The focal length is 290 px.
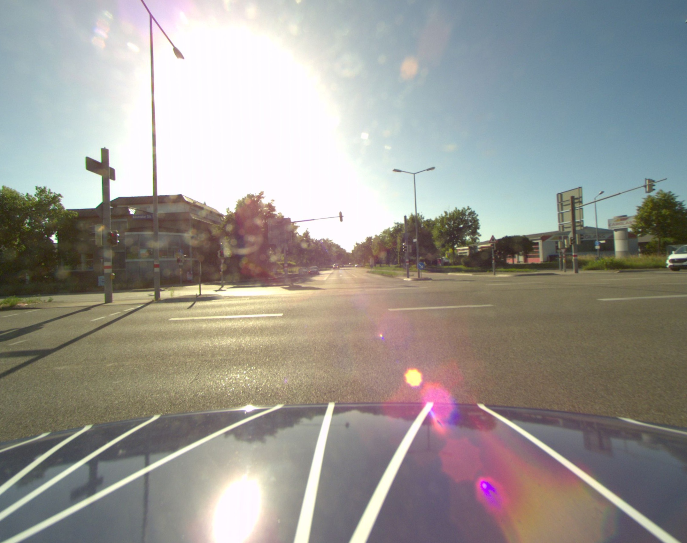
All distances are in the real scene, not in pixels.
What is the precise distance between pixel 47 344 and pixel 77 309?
582cm

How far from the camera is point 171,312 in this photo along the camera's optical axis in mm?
9394

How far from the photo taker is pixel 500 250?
47468 mm

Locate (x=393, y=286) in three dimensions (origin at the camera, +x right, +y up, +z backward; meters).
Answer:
(3.12, -0.89, -18.57)

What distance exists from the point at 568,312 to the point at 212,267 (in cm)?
4563

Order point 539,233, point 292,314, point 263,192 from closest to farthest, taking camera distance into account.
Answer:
1. point 292,314
2. point 263,192
3. point 539,233

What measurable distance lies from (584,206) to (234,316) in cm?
2683

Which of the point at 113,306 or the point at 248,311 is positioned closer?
the point at 248,311

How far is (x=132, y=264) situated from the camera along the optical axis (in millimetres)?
33778

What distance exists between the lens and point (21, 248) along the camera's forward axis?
30376 millimetres

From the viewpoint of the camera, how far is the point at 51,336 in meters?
6.68

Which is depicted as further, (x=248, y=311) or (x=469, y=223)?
(x=469, y=223)

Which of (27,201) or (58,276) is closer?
(27,201)

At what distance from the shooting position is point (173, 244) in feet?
117

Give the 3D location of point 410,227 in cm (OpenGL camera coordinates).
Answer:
(1120, 746, -4937)

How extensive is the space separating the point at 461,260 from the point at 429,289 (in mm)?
41362

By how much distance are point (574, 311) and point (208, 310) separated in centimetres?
1084

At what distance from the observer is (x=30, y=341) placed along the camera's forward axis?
254 inches

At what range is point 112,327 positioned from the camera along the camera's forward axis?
24.7 feet

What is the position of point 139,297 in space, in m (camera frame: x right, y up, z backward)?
(-11.29, -1.41, -15.66)

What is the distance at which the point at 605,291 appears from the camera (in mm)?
11539

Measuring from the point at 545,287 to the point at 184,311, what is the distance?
604 inches

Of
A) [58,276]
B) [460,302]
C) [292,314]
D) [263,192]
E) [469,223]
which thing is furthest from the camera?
[469,223]
